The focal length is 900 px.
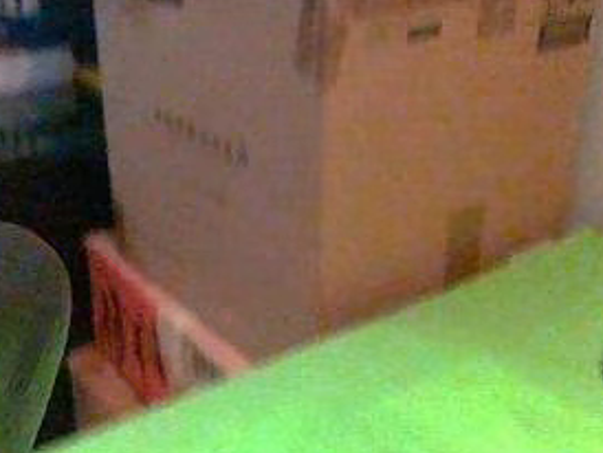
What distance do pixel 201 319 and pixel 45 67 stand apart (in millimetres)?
442

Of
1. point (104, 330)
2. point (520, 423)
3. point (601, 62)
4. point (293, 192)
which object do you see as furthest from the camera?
point (104, 330)

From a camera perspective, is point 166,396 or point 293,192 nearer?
point 293,192

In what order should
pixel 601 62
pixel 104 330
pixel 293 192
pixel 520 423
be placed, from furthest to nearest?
pixel 104 330, pixel 601 62, pixel 293 192, pixel 520 423

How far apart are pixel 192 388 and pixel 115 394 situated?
0.507 feet

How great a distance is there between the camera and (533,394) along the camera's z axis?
1.940ft

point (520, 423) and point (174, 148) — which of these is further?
point (174, 148)

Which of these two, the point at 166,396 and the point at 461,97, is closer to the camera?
the point at 461,97

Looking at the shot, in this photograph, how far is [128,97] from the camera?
83.8 cm

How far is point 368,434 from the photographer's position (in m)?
0.546

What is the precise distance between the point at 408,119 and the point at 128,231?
14.47 inches

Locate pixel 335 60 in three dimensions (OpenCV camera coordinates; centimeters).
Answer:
(2.3, -11.2, 60.1)

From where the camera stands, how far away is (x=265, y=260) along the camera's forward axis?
28.41 inches

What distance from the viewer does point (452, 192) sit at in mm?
729

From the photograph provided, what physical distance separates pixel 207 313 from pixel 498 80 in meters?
0.332

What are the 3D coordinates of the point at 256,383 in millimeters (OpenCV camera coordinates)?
(-29, 104, 593)

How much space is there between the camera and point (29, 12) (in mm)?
1124

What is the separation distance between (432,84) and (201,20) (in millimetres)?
192

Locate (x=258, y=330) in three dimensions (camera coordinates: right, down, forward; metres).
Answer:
(-0.036, 0.089, 0.759)

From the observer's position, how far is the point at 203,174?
2.516 feet

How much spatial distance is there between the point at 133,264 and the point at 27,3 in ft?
1.370

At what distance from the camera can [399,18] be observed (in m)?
0.620

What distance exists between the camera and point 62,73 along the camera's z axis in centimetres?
110.6
